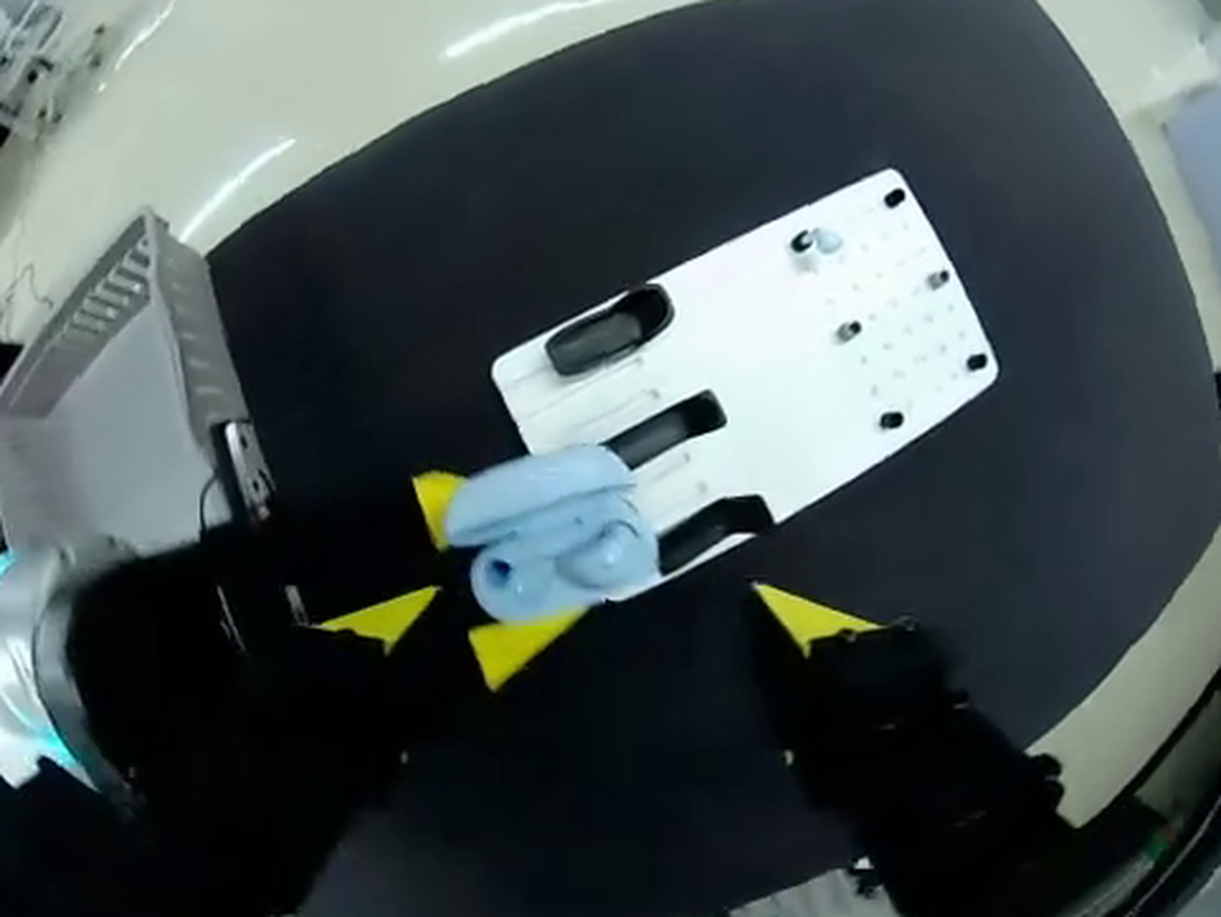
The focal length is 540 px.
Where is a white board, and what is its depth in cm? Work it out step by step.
Pixel: (806, 396)
Endpoints: (694, 260), (810, 505)
Apparent size = sqrt((810 - 694)**2 + (505 - 260)**2) = 271 px
Actual size ~ 15.9 cm
Distance = focal length * actual size / apparent size = 540 * 15.9 / 271 = 31.7 cm
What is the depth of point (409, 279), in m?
0.31
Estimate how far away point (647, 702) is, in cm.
29.7
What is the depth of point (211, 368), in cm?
28.1
